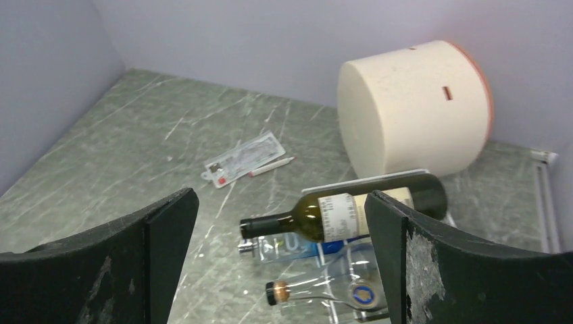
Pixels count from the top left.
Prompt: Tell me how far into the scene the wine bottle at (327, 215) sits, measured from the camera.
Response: about 39.4 centimetres

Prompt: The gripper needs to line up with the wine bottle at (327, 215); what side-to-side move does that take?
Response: right by 5.3 centimetres

